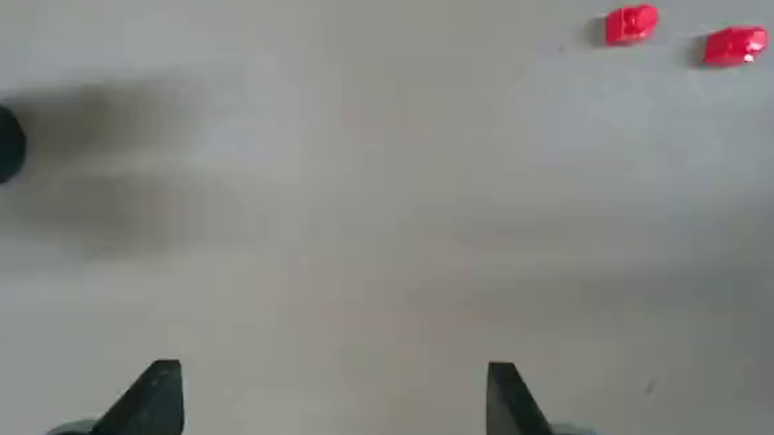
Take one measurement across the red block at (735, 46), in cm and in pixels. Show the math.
Actual size ≈ 3.9 cm
Edge pixels: (735, 26), (735, 64)
Size in the image = 64 - 26 = 38 px
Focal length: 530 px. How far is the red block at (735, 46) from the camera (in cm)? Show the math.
Distance = focal length · actual size / size in the image = 530 · 3.9 / 38 = 54.4 cm
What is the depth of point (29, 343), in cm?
60.5
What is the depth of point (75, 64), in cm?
58.5
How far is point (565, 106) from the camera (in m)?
0.584
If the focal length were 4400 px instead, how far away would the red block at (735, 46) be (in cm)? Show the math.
Distance = focal length · actual size / size in the image = 4400 · 3.9 / 38 = 451.6 cm
